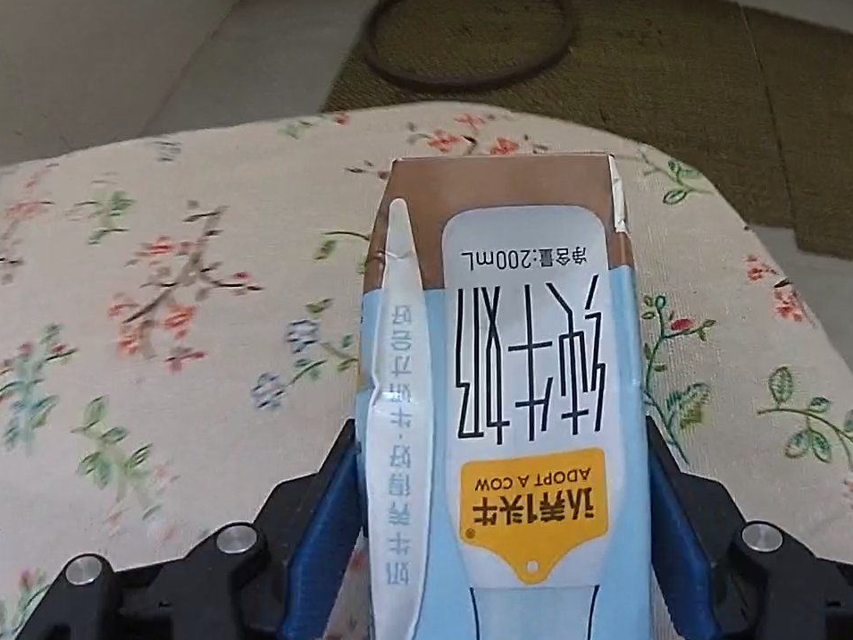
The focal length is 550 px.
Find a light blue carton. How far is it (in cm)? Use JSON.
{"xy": [498, 400], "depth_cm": 10.0}
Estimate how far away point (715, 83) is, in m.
0.548
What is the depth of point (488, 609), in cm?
8.2
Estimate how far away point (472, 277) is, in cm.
11.2
